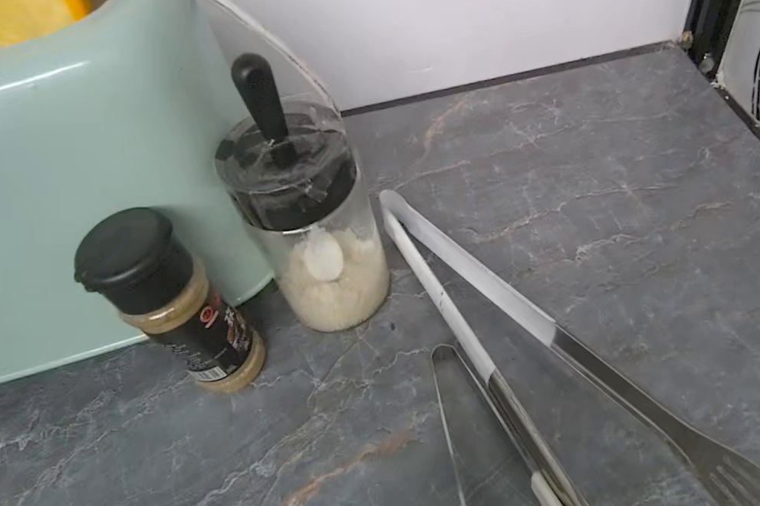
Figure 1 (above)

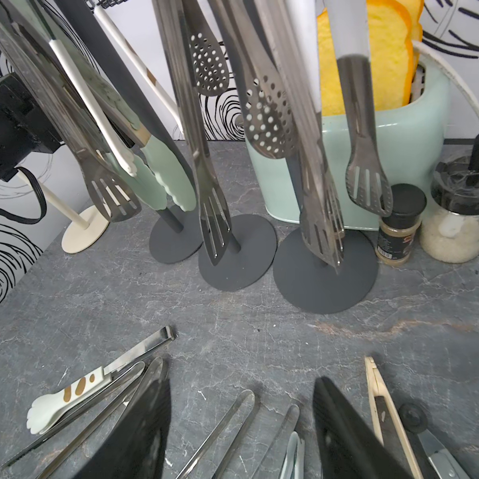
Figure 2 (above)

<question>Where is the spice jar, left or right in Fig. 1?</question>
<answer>Left</answer>
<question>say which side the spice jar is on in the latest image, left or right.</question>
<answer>Right</answer>
